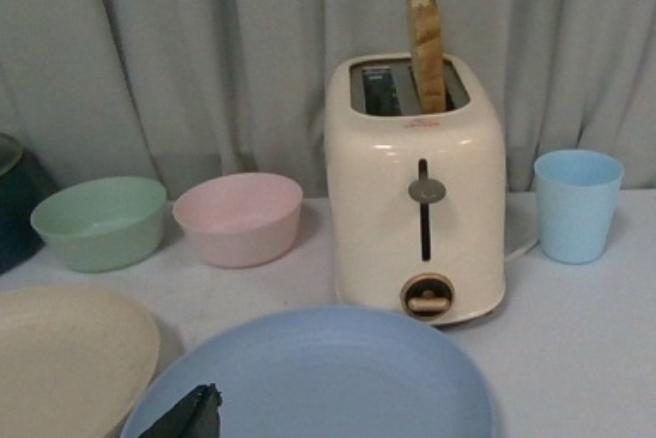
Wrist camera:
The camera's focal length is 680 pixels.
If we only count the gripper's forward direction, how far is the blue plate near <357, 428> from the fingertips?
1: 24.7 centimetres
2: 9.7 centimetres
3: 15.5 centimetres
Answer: 1
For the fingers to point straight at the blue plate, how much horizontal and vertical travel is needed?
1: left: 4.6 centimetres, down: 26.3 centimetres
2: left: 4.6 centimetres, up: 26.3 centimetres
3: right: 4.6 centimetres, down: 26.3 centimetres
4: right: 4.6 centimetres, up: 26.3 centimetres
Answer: 1
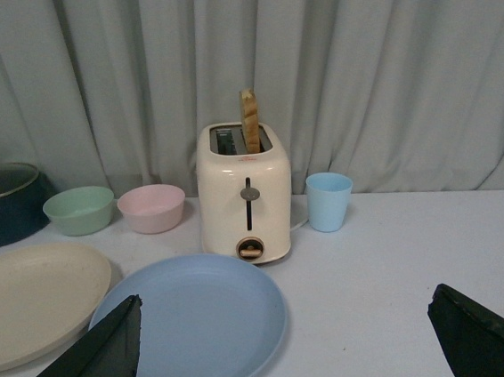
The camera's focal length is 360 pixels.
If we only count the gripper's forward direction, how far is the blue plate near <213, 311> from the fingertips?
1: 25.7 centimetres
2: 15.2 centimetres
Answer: 1
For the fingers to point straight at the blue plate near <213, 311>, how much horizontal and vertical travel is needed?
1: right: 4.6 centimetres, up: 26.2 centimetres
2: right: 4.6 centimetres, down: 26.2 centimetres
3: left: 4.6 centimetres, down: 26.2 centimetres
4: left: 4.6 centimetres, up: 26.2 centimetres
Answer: 3
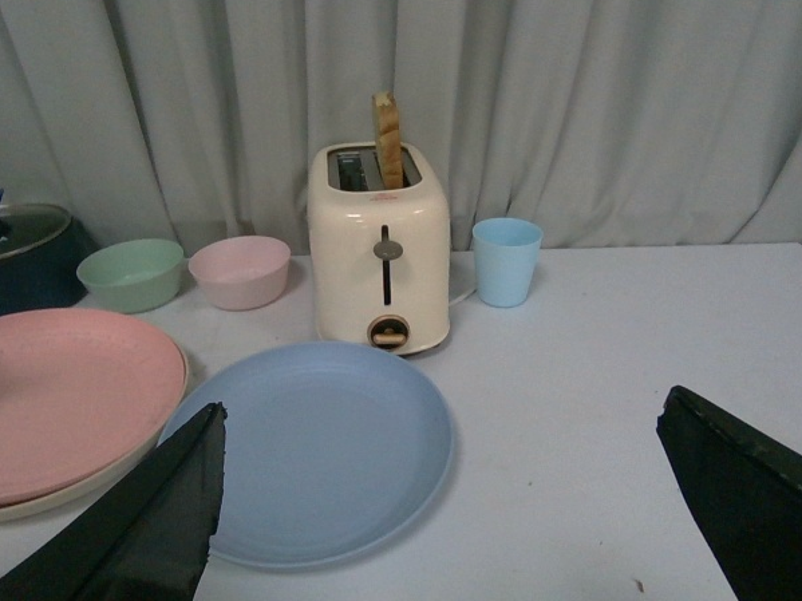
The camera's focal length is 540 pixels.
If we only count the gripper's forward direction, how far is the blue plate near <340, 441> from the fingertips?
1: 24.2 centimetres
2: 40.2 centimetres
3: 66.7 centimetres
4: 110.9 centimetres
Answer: 1
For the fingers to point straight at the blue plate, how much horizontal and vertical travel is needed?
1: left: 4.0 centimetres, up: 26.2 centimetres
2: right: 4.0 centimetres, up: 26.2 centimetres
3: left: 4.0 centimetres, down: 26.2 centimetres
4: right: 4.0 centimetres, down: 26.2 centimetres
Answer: 3
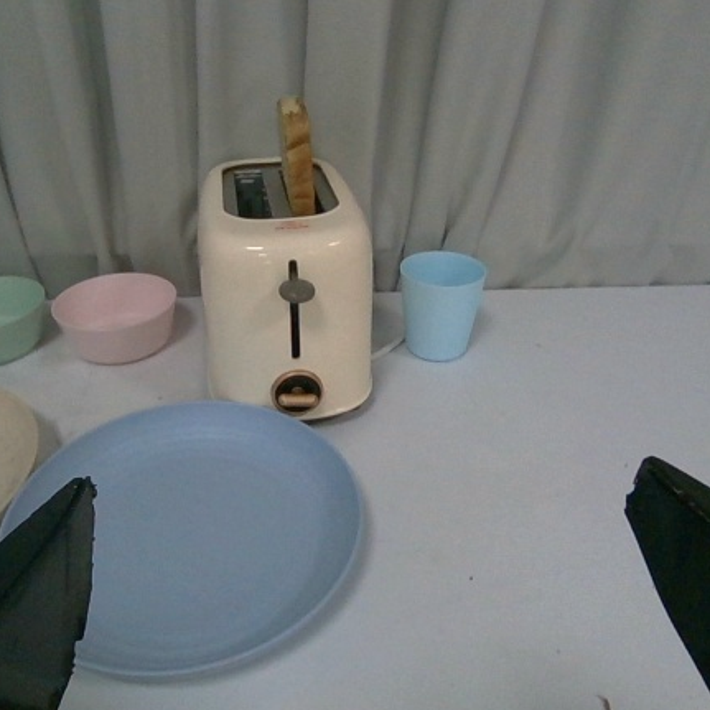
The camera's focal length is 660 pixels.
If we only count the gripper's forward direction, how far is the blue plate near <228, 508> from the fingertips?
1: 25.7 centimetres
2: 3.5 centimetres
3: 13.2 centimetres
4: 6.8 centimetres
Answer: 1
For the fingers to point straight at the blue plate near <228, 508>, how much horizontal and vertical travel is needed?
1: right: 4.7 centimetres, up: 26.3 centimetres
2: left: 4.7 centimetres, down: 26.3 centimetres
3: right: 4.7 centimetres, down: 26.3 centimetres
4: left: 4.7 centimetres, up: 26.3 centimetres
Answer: 2
